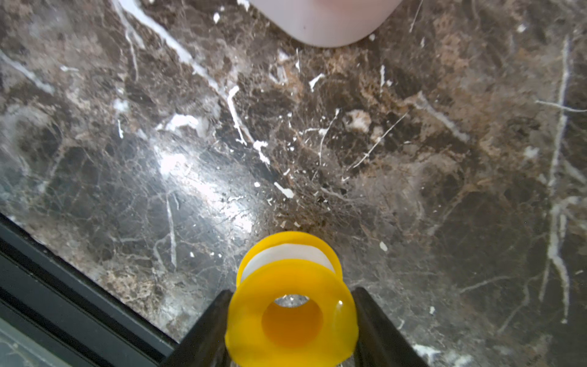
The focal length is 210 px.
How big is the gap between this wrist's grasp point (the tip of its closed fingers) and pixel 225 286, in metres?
0.067

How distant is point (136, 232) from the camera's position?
0.445 feet

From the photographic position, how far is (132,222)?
135mm

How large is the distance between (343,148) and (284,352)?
100mm

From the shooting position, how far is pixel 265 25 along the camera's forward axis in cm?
11.8

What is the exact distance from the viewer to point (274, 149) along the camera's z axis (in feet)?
0.419

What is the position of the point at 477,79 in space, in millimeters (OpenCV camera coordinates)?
(110, -57, 122)

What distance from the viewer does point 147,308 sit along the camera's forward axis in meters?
0.143

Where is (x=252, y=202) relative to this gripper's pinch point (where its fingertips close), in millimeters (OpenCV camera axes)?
(-27, -39, 37)

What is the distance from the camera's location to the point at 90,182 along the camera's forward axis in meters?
0.131

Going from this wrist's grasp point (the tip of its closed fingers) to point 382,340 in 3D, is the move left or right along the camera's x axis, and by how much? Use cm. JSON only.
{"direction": "right", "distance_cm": 2.7}

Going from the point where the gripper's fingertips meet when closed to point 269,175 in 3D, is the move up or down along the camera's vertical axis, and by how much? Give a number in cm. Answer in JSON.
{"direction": "up", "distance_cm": 5.5}

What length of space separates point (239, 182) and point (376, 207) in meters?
0.089

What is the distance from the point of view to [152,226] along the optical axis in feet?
0.443

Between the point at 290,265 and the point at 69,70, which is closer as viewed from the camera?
the point at 290,265

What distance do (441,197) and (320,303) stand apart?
106 millimetres

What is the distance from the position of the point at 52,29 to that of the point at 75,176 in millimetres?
80

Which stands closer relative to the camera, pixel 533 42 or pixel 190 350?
pixel 190 350

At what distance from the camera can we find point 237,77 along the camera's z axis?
0.122 meters

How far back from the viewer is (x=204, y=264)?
0.454ft

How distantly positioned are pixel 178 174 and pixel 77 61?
8.3cm

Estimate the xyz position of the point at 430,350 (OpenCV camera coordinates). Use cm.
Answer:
(9.9, 11.3, 14.7)

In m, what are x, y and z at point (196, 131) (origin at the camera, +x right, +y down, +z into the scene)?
(-0.059, -0.029, 0.126)

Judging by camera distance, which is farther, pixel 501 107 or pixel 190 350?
pixel 501 107

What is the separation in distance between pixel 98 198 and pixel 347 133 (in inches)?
6.45
